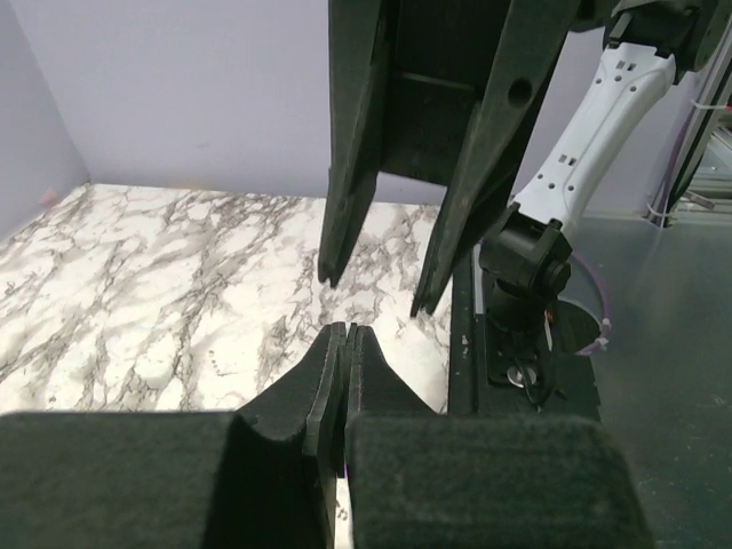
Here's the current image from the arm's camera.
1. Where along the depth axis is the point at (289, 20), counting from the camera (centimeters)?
Around 65.0 centimeters.
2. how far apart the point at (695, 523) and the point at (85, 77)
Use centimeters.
Around 101.2 centimeters.
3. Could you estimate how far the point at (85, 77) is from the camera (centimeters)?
Around 75.6 centimeters.
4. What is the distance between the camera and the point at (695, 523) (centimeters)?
Around 37.1 centimeters.
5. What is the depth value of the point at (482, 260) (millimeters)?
Around 483 millimeters.
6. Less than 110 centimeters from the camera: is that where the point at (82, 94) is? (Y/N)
Y.
